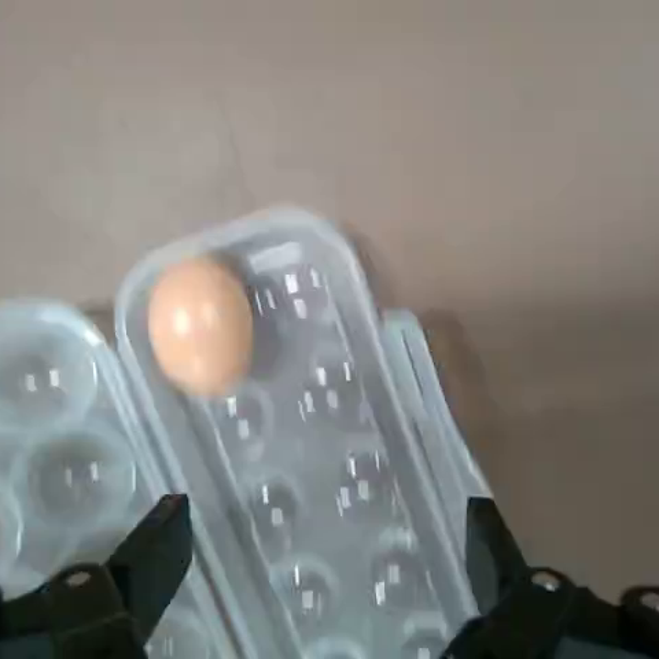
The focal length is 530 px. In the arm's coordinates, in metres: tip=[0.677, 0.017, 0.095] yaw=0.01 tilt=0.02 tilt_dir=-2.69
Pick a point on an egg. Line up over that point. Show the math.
Egg: pixel (199, 326)
Spot straight below the gripper: (349, 419)
Error right in the image ≈ -0.057 m
Error up in the image ≈ 0.048 m
Image right, in the arm's axes = (cos(yaw), sin(yaw)) = (cos(0.01), sin(0.01)) = (1.000, 0.010)
Image up, in the arm's axes = (-sin(yaw), cos(yaw)) = (-0.010, 1.000)
Move = error right × image right + error up × image up = -0.057 × (1.000, 0.010) + 0.048 × (-0.010, 1.000) = (-0.057, 0.047) m
Goal = tip + move = (0.677, 0.017) + (-0.057, 0.047) = (0.620, 0.064) m
Length of the move = √((-0.057)² + 0.047²) = 0.074 m
Already lined up (within 0.02 m)? 0.074 ≥ 0.02, so no
